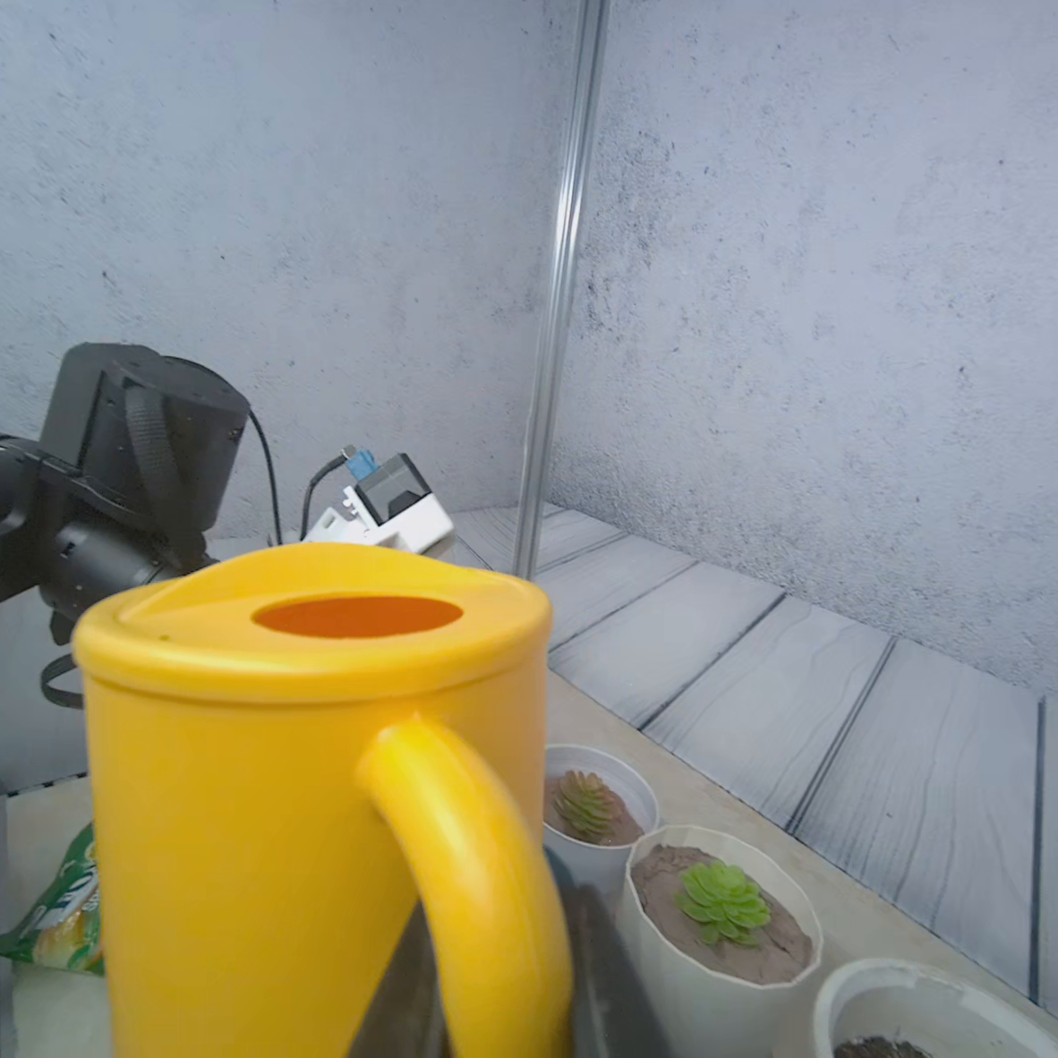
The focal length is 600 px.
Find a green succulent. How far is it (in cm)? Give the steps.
Location: (720, 899)
Edge pixels: (676, 903), (766, 905)
Size in pixels = √((766 − 676)² + (905 − 903)²) = 90 px
Real size ≈ 6.1 cm
Depth = focal length × real size / size in pixels = 600 × 6.1 / 90 = 40.7 cm
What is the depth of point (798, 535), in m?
0.70
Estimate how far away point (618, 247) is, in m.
0.83
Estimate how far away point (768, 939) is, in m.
0.41
